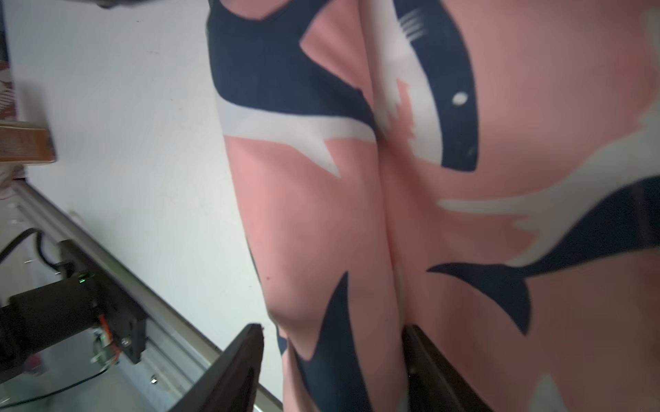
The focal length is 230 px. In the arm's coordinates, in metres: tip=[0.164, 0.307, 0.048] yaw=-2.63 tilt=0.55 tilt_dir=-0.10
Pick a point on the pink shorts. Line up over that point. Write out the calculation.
Pink shorts: pixel (321, 214)
Going straight down, the gripper lands at: (330, 336)
Offset right in the image ~ 0.001 m
Offset up in the image ~ 0.050 m
Image right, in the arm's axes = (cos(yaw), sin(yaw)) = (cos(-2.63), sin(-2.63)) = (-0.872, -0.490)
Image up, in the arm's axes = (-sin(yaw), cos(yaw)) = (0.490, -0.872)
Move = offset right * image right + offset up * image up = 0.001 * (-0.872, -0.490) + 0.050 * (0.490, -0.872) = (0.024, -0.044) m
Goal = tip + move = (0.164, 0.307) + (0.024, -0.044) = (0.188, 0.263) m
Length of the move = sqrt(0.024**2 + (-0.044)**2) = 0.050 m
Lined up already (within 0.02 m)? 0.050 >= 0.02, so no
